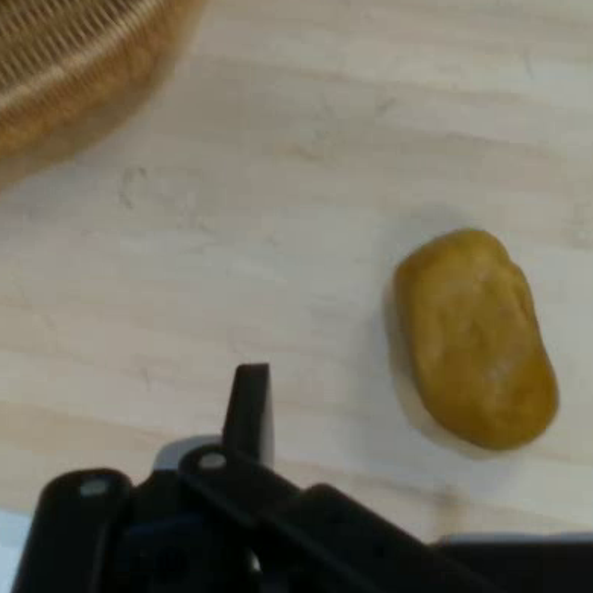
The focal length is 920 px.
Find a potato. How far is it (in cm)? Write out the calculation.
Position in the image: (484, 371)
Edge pixels: (444, 235), (505, 447)
Size in pixels = sqrt((505 - 444)^2 + (447 - 235)^2) = 221 px
Real size: about 9.0 cm
Distance = focal length * real size / size in pixels = 920 * 9.0 / 221 = 37.5 cm
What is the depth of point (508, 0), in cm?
47.8
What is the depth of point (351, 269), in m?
0.434
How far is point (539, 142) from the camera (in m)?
0.448
